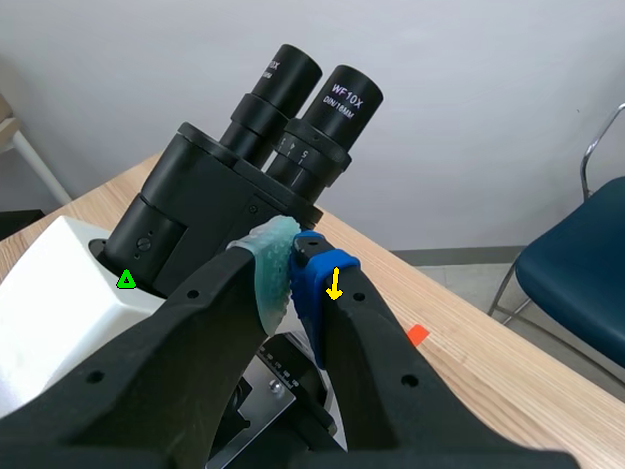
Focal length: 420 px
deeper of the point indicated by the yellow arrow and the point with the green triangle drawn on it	point with the green triangle drawn on it
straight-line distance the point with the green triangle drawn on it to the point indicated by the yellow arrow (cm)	12.7
